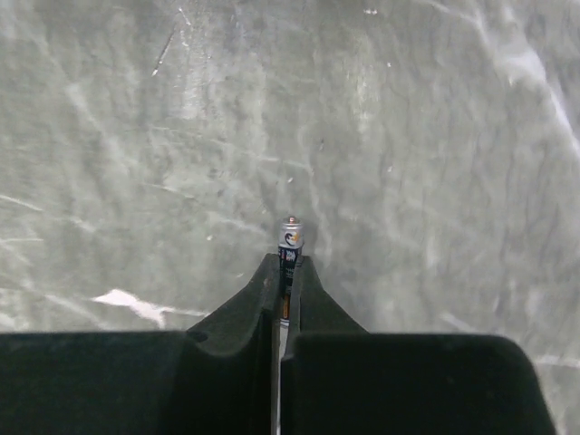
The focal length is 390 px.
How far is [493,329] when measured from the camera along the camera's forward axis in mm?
156

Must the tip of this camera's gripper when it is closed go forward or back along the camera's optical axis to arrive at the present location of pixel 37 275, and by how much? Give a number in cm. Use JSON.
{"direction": "forward", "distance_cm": 2.2}

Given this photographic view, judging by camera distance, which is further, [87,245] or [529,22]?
[87,245]

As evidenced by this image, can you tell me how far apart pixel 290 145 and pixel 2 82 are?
11.8cm

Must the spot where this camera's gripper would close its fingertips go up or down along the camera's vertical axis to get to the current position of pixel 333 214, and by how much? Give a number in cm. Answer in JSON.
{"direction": "up", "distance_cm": 1.9}

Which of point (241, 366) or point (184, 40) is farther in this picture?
point (184, 40)

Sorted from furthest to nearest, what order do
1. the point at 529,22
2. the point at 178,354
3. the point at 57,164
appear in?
the point at 57,164, the point at 529,22, the point at 178,354

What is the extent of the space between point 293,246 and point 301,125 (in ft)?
0.152

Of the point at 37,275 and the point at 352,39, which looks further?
the point at 37,275

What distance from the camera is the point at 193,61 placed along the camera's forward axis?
15.0 cm

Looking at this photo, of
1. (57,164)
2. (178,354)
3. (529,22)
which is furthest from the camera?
(57,164)

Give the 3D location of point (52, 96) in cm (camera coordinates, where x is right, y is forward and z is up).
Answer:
(-9.4, 15.8, 4.8)

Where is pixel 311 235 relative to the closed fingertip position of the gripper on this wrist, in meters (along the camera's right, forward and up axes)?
(0.009, 0.008, 0.011)

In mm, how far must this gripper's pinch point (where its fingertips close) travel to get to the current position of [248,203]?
30

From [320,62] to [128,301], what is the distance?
12.5 centimetres

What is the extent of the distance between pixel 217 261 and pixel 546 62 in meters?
0.146

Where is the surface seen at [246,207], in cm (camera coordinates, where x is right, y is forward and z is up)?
(-1.7, 15.8, 0.4)

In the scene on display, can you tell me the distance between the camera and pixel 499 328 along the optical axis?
0.511 feet

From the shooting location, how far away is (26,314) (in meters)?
0.175

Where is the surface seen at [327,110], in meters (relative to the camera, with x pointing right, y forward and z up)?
(0.014, 0.148, 0.041)

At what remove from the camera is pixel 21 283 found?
173 millimetres

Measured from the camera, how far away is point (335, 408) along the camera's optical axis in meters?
0.030

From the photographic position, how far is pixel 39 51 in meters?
0.156

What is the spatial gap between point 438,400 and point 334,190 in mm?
126

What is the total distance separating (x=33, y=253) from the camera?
0.170 m

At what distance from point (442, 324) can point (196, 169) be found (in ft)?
0.385

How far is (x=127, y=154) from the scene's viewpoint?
6.26 inches
